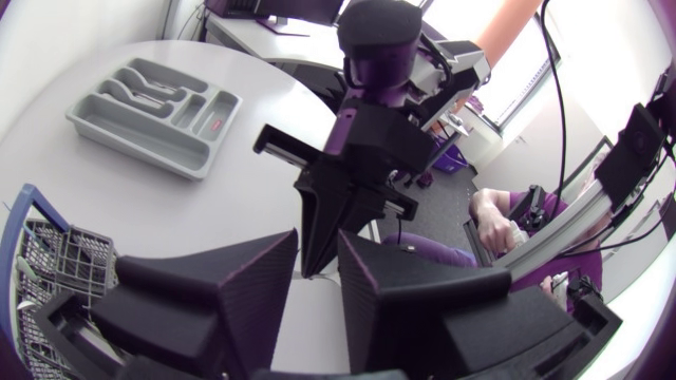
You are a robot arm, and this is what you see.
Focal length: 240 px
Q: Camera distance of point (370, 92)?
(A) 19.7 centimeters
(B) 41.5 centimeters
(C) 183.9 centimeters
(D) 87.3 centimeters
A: (A) 19.7 centimeters
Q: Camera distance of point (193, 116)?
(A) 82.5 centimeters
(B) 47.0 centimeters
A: (B) 47.0 centimeters
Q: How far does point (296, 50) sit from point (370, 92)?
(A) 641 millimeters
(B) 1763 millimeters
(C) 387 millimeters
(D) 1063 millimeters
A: (D) 1063 millimeters
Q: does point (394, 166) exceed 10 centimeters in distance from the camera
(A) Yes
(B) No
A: (A) Yes
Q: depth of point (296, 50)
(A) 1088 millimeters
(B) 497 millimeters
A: (A) 1088 millimeters
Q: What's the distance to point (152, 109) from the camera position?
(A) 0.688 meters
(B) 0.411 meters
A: (B) 0.411 meters
